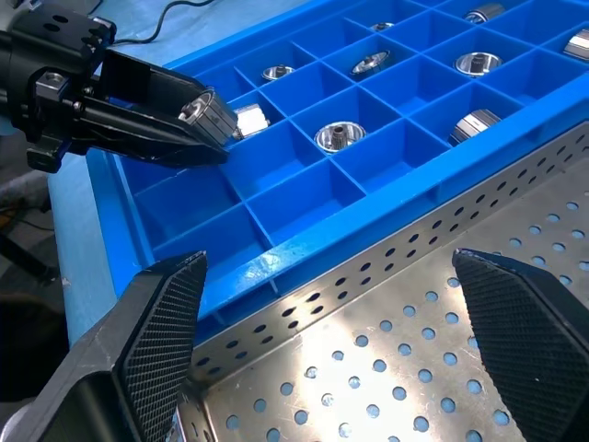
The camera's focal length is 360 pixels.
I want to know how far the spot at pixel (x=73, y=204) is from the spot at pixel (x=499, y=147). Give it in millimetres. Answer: approx 310 millimetres
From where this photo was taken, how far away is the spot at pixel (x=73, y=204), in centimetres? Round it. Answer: 30 centimetres from the camera.
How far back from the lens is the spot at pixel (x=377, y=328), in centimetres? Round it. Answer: 19 centimetres from the camera.
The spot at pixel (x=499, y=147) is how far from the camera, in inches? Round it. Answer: Roughly 7 inches.
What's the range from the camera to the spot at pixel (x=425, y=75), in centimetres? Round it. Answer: Looks like 26 centimetres.
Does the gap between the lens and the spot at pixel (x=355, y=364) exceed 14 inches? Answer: Nope
